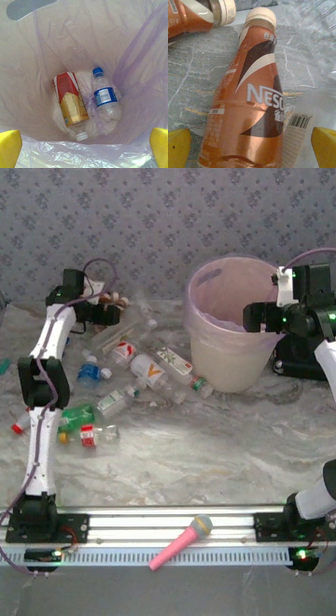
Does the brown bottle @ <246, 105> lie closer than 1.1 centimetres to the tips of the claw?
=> No
